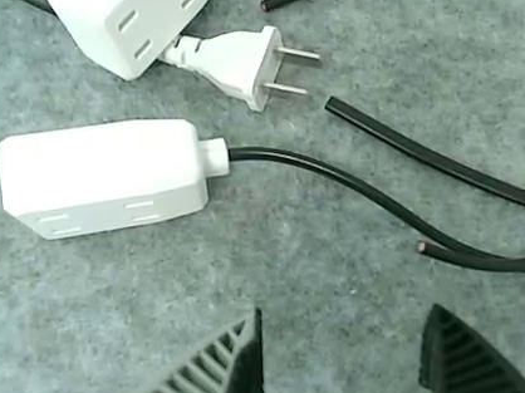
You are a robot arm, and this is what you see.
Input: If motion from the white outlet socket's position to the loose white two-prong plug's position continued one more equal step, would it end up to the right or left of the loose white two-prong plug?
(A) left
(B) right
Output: B
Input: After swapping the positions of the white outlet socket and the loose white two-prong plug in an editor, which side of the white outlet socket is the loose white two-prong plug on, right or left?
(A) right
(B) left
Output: B
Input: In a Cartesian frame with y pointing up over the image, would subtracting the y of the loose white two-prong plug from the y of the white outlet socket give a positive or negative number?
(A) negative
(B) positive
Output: A
